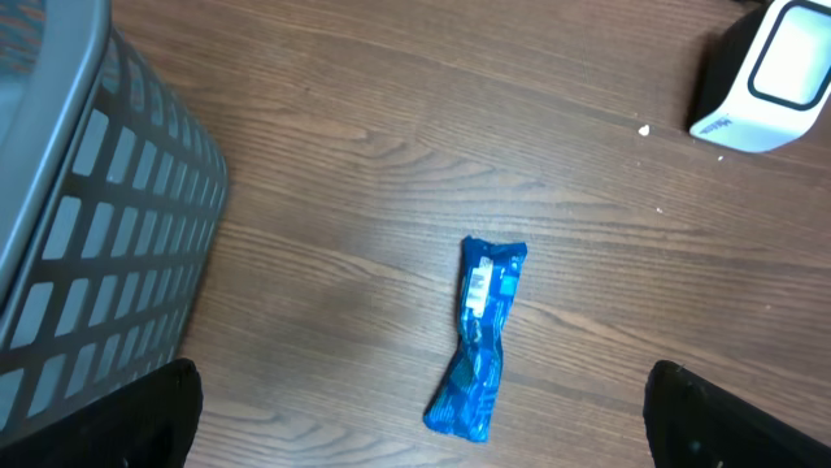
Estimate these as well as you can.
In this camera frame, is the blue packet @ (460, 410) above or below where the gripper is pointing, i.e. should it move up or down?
Down.

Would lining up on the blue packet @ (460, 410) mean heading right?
Yes.

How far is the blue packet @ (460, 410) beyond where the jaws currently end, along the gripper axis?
20.3 cm.

